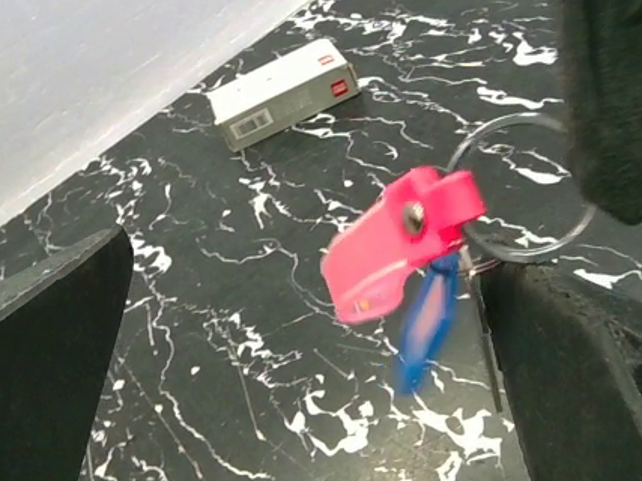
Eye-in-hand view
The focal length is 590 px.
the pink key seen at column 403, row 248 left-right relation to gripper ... right
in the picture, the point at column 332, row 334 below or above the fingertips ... below
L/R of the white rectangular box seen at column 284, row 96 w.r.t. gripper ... left
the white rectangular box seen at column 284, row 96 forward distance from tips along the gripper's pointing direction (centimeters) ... 26
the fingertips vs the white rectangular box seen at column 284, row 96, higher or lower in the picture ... lower
